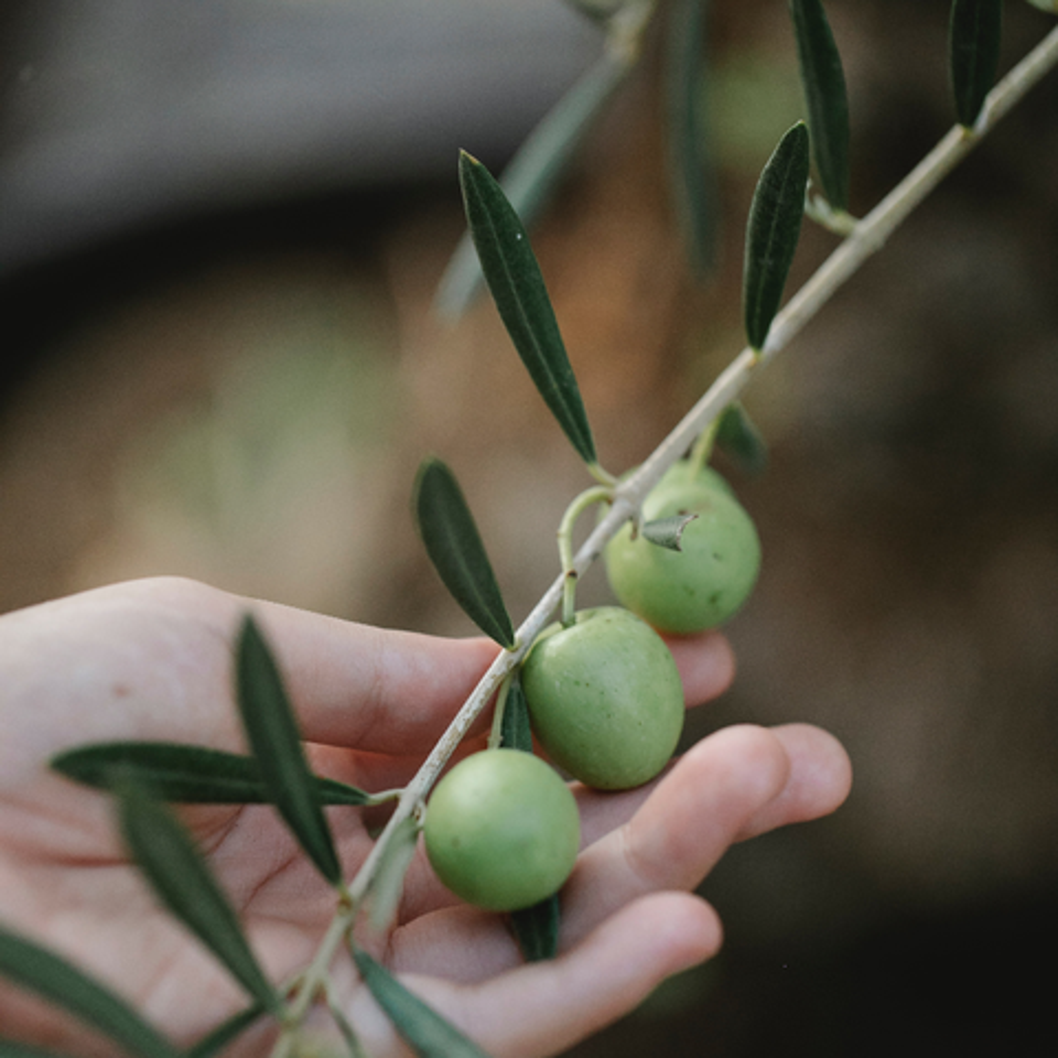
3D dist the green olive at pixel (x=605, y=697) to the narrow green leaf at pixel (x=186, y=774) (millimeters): 57
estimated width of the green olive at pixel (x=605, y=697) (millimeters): 21
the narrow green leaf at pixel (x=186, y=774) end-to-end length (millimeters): 39
